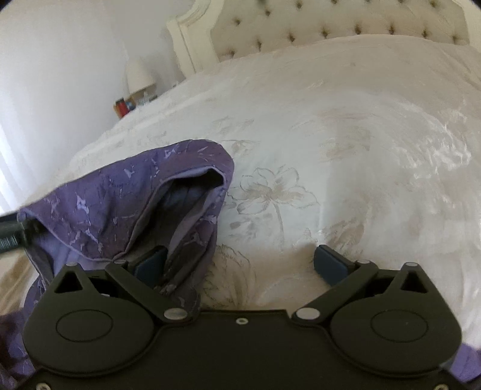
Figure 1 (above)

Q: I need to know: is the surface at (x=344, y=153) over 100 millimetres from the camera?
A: yes
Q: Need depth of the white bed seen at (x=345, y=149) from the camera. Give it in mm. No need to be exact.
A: 182
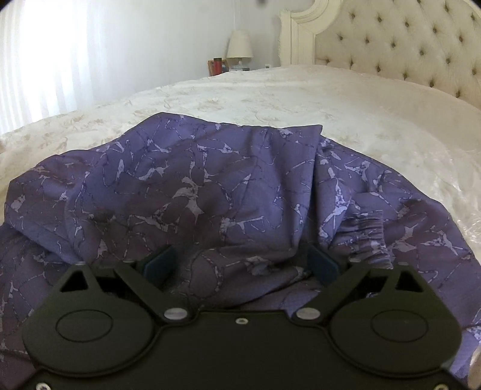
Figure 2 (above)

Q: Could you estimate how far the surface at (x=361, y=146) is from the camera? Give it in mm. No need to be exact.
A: 271
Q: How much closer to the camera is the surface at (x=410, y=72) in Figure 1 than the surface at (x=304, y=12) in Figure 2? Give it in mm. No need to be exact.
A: 705
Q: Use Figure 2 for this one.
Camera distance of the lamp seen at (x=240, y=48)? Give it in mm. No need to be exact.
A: 1395
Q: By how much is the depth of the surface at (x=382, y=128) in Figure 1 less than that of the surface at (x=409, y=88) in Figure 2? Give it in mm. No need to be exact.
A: 467
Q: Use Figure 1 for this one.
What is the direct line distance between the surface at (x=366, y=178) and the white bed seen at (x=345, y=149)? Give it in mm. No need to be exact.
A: 47
